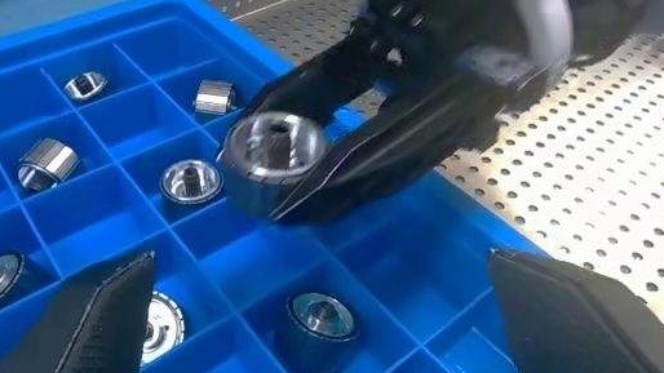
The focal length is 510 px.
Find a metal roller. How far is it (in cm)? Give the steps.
Position in the image: (48, 164)
Edge pixels: (23, 188), (66, 145)
Apparent size = √((66 − 23)² + (188 − 145)²) = 61 px
True size ≈ 3.3 cm
Distance = focal length × true size ÷ apparent size = 510 × 3.3 ÷ 61 = 27.6 cm
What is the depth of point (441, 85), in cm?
16.2
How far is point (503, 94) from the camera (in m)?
0.161
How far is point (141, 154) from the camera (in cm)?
27.5
